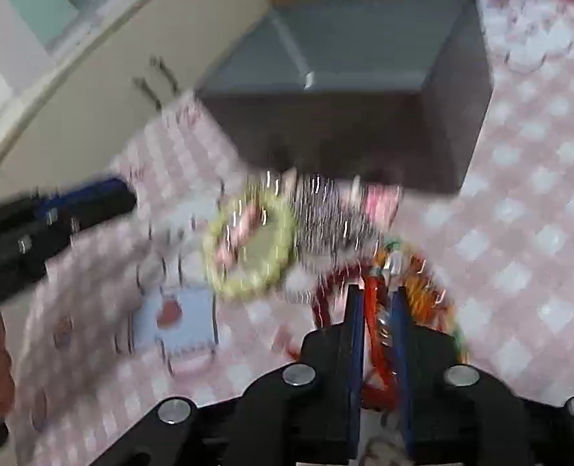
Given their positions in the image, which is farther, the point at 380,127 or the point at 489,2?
the point at 489,2

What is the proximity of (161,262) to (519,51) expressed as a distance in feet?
0.89

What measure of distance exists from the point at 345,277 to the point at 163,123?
0.924ft

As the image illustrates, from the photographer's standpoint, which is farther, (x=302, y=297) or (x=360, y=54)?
(x=360, y=54)

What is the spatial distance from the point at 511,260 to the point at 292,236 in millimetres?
103

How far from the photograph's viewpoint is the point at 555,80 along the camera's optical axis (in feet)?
0.60

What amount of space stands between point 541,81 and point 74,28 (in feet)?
3.04

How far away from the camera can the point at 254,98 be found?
0.19 metres

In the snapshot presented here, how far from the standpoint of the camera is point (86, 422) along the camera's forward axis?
0.21 metres

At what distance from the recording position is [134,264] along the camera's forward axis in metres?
0.27

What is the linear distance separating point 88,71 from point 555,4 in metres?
0.80

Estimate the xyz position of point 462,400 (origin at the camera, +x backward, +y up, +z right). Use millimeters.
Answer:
(-64, -31, 30)

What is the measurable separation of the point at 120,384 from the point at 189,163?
17.2 cm

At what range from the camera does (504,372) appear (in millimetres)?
126

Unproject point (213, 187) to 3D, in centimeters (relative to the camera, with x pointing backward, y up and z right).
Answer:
(-27.3, 3.0, -5.1)

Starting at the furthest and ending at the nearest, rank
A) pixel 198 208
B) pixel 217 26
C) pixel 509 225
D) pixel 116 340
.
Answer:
pixel 217 26
pixel 198 208
pixel 116 340
pixel 509 225

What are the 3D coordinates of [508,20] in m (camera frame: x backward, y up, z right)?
(-0.225, 0.153, 0.152)

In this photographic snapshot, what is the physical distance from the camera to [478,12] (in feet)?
0.53

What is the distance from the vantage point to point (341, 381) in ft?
0.24

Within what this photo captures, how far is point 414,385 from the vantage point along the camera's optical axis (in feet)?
0.23

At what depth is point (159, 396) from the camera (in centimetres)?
19.7

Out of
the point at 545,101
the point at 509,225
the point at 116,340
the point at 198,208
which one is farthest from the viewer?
the point at 198,208
